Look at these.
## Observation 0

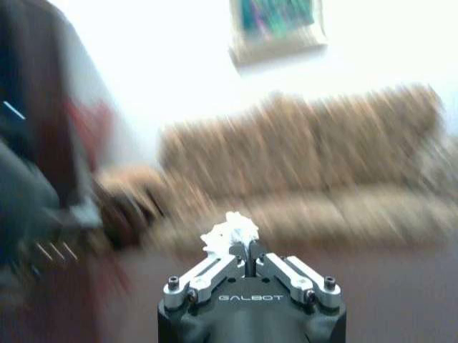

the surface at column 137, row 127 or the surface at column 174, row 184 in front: the surface at column 174, row 184
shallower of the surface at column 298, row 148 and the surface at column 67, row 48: the surface at column 298, row 148
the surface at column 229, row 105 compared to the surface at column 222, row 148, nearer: the surface at column 222, row 148
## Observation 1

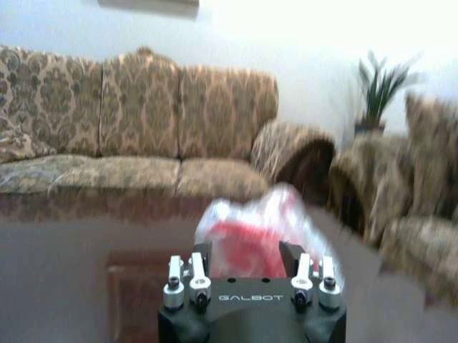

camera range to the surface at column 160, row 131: 5 ft
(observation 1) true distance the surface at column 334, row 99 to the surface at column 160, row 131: 5 ft
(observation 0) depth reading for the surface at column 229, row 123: 6 ft
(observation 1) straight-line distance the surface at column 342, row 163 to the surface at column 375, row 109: 4 ft
